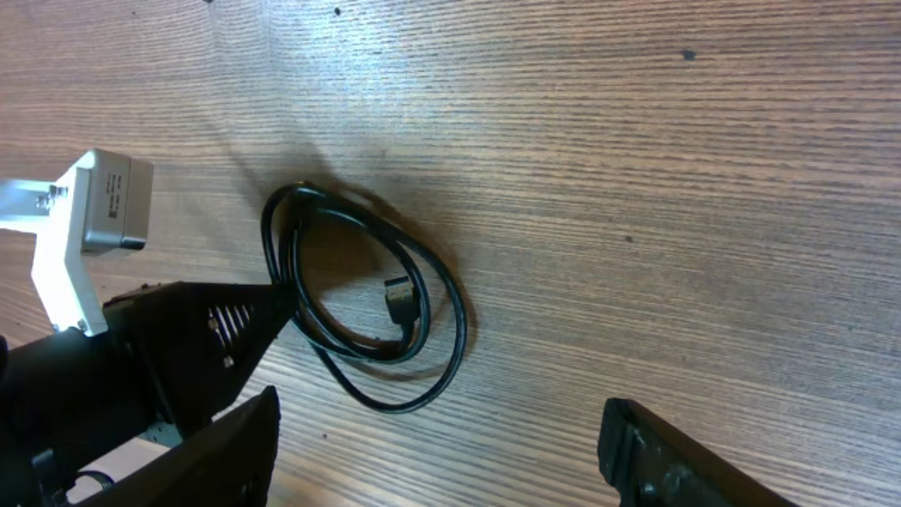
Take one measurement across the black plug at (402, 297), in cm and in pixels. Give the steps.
True size: about 2.6 cm
Endpoints: (400, 278), (405, 324)
Size in the image = sqrt((405 - 400)^2 + (324 - 278)^2) = 46 px
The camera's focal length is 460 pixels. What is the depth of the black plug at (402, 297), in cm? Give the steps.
Distance from the camera = focal length * true size / size in the image = 460 * 2.6 / 46 = 26.0 cm
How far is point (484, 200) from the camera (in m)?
0.222
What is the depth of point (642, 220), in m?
0.197
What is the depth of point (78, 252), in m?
0.185
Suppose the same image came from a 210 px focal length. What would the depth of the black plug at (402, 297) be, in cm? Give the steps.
Distance from the camera = focal length * true size / size in the image = 210 * 2.6 / 46 = 11.9 cm
